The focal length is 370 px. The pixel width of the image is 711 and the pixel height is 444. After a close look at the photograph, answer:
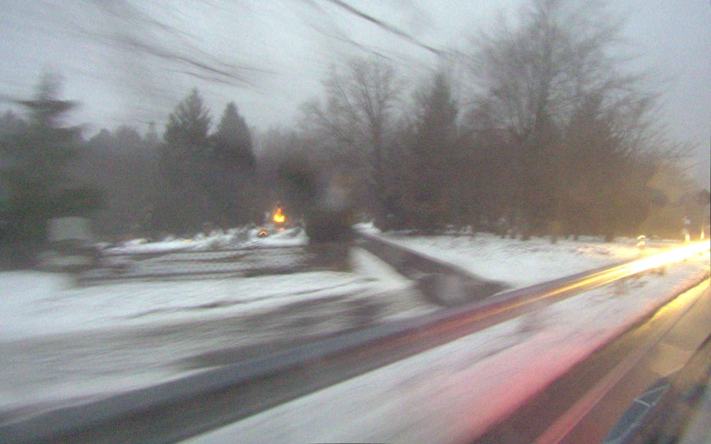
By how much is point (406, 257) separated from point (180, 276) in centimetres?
948

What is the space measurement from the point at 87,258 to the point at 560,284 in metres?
14.1

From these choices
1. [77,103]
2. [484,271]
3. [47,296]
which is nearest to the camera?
[77,103]

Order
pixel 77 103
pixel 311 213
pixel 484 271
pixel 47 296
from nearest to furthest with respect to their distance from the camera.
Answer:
pixel 77 103 → pixel 47 296 → pixel 484 271 → pixel 311 213

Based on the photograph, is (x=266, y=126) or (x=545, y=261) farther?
(x=545, y=261)

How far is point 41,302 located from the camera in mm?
9854

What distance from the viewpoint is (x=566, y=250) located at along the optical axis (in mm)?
16169

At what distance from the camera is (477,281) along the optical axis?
11852 mm

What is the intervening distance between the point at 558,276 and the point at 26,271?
19488 mm

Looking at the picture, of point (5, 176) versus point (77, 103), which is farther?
point (5, 176)

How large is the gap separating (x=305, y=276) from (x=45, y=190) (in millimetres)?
11398

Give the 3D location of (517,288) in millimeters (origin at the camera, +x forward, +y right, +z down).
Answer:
(10854, 4938, 1996)

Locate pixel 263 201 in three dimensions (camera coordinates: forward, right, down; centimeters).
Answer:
(7398, -1766, -307)

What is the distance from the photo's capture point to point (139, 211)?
1938 inches

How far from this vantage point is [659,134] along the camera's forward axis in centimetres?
2565

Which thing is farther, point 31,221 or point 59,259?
point 31,221

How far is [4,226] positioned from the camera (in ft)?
46.3

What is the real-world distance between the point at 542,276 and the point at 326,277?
7.82m

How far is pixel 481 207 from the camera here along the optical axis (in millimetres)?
32179

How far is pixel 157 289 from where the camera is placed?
10.5 meters

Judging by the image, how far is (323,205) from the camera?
14.8 metres

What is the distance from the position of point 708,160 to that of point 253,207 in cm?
6821

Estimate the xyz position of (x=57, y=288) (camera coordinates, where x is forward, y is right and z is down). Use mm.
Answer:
(10601, -8470, 1952)
